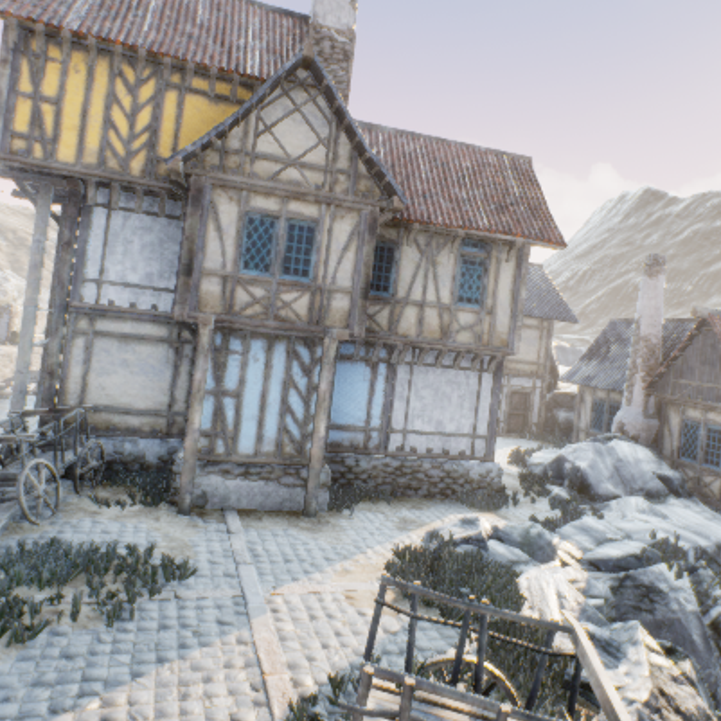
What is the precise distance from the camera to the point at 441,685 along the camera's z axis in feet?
13.3

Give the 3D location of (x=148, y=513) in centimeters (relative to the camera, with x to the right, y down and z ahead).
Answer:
(-425, 303, 1211)

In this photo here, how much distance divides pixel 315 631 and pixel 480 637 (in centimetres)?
337

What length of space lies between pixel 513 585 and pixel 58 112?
43.6 ft

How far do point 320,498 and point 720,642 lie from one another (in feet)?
27.0

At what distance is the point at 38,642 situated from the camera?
7317 mm

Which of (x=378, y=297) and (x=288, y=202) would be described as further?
(x=378, y=297)

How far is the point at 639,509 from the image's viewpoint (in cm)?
1499

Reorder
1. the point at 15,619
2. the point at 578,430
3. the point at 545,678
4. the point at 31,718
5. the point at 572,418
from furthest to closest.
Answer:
the point at 572,418 → the point at 578,430 → the point at 15,619 → the point at 545,678 → the point at 31,718

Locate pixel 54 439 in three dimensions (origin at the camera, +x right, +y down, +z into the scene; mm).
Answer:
(-5939, 1491, 11695)

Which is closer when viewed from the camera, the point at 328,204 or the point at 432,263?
the point at 328,204

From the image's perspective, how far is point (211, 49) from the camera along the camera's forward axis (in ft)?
44.9

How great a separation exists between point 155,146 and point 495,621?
12.1 m

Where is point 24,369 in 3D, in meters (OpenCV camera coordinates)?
(-7.72, 0.15, 13.72)

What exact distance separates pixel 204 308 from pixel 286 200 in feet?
9.63

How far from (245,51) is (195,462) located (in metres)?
10.1

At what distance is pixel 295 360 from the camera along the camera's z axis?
42.6 feet

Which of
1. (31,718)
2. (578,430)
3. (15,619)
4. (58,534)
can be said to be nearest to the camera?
(31,718)

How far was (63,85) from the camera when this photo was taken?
41.6 feet

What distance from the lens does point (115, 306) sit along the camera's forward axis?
1394cm

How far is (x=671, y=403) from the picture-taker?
19428 millimetres

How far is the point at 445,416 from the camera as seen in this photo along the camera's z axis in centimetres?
1553

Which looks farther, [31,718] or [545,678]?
[545,678]
